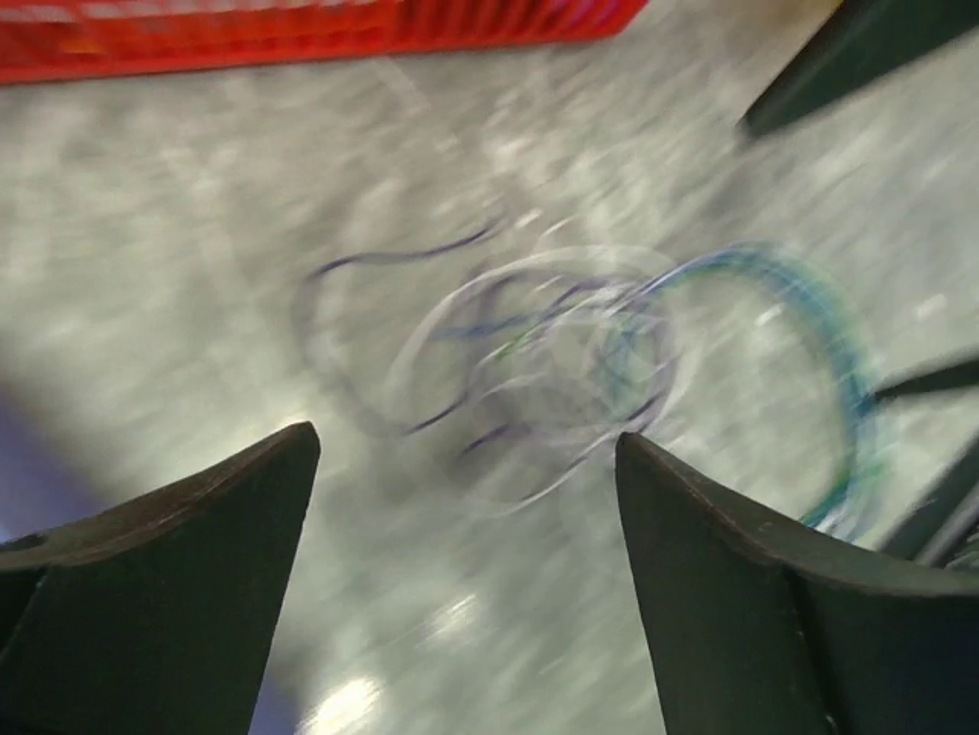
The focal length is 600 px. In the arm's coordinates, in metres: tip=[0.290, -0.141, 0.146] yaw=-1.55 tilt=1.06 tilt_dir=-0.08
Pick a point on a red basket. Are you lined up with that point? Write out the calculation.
Red basket: pixel (63, 39)
Going straight down, the gripper lands at: (424, 457)
Offset right in the image ~ -0.154 m
Offset up in the image ~ 0.161 m
Image right, in the arm's axes = (cos(yaw), sin(yaw)) = (cos(-1.55), sin(-1.55)) = (0.021, -1.000)
Image up, in the arm's axes = (-sin(yaw), cos(yaw)) = (1.000, 0.021)
Move = offset right * image right + offset up * image up = -0.154 * (0.021, -1.000) + 0.161 * (1.000, 0.021) = (0.158, 0.157) m
Goal = tip + move = (0.290, -0.141) + (0.158, 0.157) = (0.448, 0.016) m
Distance to move = sqrt(0.158**2 + 0.157**2) = 0.223 m
Lined up (within 0.02 m)? 0.223 >= 0.02, so no
